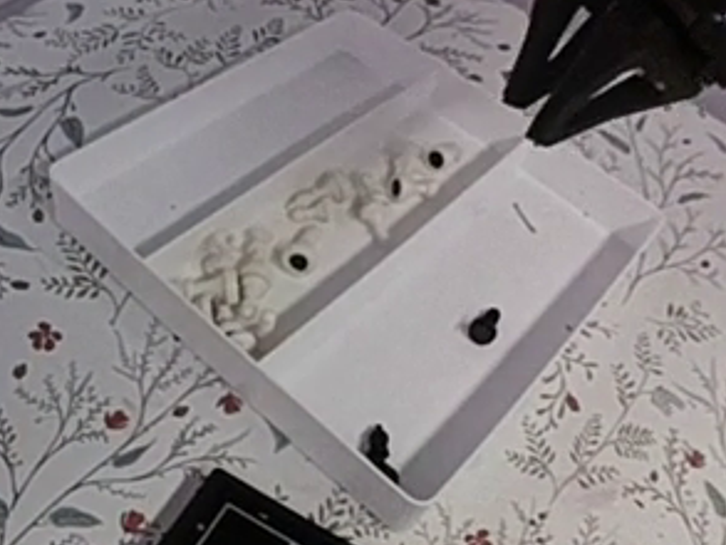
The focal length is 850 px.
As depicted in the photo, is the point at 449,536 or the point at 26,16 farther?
the point at 26,16

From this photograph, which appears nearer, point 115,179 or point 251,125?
point 115,179

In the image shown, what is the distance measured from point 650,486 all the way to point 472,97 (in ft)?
0.902

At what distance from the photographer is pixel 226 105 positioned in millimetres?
524

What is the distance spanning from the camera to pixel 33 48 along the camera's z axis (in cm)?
54.3

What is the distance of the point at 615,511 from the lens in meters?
0.411

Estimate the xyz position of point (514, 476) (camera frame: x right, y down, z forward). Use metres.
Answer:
(0.077, 0.102, 0.413)

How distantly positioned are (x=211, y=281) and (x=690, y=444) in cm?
27.8

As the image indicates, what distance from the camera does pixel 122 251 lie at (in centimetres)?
41.0

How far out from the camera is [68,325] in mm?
411

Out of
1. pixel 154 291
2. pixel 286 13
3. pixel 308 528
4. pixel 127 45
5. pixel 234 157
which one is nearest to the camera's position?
pixel 308 528

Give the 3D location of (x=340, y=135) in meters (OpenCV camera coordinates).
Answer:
(-0.013, -0.083, 0.509)

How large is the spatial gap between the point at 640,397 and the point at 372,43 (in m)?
0.302

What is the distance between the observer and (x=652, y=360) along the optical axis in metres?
0.478

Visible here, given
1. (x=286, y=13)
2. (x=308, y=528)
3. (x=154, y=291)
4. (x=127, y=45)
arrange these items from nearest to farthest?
(x=308, y=528)
(x=154, y=291)
(x=127, y=45)
(x=286, y=13)

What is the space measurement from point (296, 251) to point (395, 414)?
0.108 m

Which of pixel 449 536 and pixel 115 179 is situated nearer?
pixel 449 536

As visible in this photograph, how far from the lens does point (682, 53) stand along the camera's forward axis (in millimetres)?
320

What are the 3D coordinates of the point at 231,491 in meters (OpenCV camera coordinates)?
(-0.056, 0.096, 0.359)

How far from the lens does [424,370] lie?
0.438 metres

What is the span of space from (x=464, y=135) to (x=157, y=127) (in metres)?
0.207

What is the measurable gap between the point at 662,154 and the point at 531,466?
29.7 centimetres

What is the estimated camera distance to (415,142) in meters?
0.545
